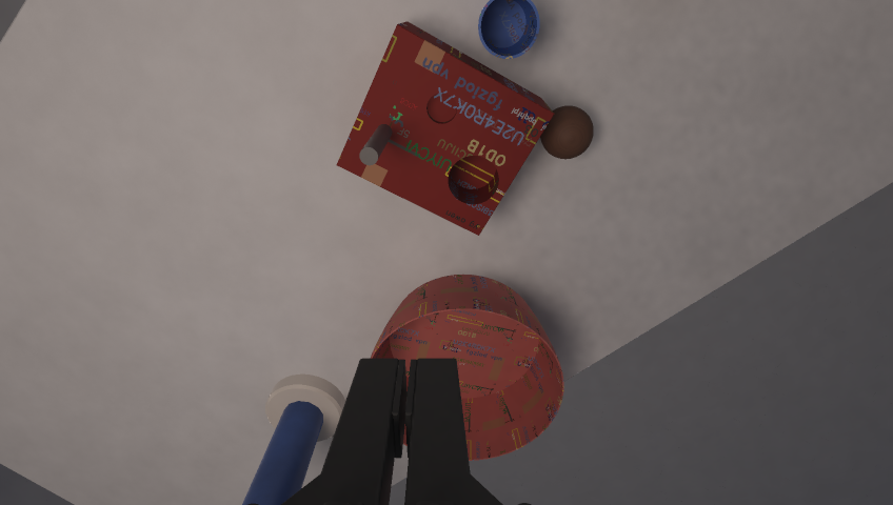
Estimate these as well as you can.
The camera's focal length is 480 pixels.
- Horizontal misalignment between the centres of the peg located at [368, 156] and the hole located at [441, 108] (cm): 4.6 cm
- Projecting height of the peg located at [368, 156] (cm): 6.6 cm
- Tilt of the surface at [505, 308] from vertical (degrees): 6°
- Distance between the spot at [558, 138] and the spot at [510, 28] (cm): 9.3 cm
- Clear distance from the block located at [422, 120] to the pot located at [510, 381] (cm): 6.2 cm
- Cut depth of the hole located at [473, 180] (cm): 3.5 cm
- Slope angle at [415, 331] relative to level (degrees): 0°
